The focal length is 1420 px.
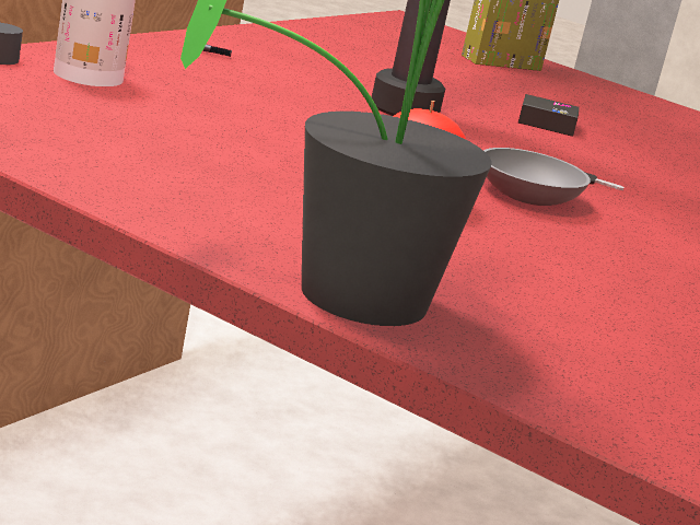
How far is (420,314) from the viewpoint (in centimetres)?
94.5

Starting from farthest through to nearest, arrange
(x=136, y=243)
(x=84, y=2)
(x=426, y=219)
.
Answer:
(x=84, y=2) > (x=136, y=243) > (x=426, y=219)

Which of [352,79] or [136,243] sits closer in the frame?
[352,79]

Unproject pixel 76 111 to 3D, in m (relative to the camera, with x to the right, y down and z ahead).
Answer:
(-0.236, -0.130, 1.228)

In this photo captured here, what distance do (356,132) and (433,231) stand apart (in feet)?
0.282

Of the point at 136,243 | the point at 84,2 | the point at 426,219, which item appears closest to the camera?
the point at 426,219

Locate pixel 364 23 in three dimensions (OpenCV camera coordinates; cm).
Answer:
(1.9, -30.8, 182.5)

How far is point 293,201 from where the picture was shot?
112.3cm

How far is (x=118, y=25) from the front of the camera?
51.12 inches

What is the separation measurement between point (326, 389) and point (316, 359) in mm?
1424

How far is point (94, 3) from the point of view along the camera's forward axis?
1.281 m

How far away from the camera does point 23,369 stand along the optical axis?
2.014 m

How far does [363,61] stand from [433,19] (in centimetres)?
75.3

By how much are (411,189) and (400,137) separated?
59 millimetres

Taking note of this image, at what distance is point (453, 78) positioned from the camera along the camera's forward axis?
5.379 ft

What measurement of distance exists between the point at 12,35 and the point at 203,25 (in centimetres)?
46.4

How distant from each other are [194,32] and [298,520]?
115.8 cm

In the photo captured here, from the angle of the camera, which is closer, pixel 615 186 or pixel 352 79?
pixel 352 79

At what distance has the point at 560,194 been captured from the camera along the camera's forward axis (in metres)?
1.218

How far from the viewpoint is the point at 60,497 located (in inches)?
74.27

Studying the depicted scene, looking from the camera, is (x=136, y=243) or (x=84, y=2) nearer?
(x=136, y=243)

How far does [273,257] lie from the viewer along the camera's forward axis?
100.4 cm

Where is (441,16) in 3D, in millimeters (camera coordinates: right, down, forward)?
(91, -244, 1405)
